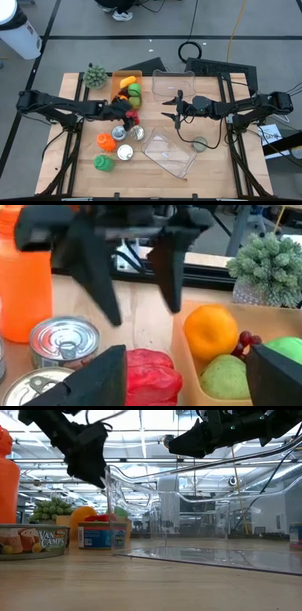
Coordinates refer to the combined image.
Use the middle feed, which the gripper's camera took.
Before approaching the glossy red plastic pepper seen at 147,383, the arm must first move 2.0 cm to the left and 12.7 cm down.
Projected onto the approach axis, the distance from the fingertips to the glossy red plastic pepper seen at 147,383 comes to 16.6 cm.
